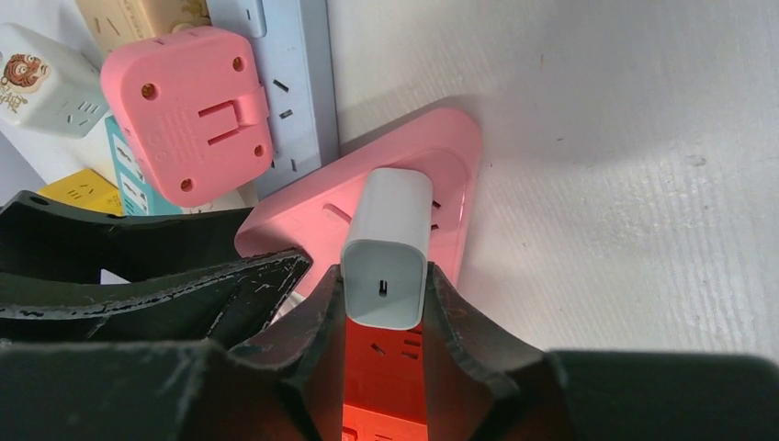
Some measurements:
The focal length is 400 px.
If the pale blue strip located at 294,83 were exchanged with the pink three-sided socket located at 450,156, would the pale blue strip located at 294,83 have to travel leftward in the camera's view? no
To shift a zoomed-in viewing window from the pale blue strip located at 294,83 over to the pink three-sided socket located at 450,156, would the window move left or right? right
